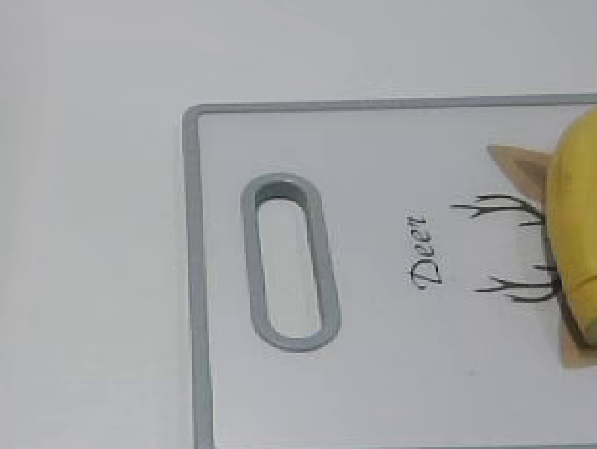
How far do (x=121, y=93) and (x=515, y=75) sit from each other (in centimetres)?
22.9

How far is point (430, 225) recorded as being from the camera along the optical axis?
48.0cm

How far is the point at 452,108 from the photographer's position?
1.785ft

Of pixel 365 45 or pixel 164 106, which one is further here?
pixel 365 45

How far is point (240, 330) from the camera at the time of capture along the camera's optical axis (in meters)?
0.426

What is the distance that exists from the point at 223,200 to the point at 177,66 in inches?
4.70

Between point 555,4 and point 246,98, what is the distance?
0.218 metres

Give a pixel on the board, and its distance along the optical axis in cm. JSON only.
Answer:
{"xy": [342, 411], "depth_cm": 40.0}

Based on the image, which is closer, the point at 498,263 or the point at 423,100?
the point at 498,263

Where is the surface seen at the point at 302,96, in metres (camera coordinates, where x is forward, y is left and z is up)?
(0.550, -0.002, 0.073)

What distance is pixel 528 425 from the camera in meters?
0.404

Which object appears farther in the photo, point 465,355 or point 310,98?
point 310,98

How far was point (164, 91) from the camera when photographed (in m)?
0.546

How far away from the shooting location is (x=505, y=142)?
0.527 metres

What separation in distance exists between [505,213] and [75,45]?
27.2 cm

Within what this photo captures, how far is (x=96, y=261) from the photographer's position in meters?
0.453

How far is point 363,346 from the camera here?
42.5 cm

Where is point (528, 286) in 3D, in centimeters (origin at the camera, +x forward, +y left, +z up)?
(45.6, -10.7, -3.0)
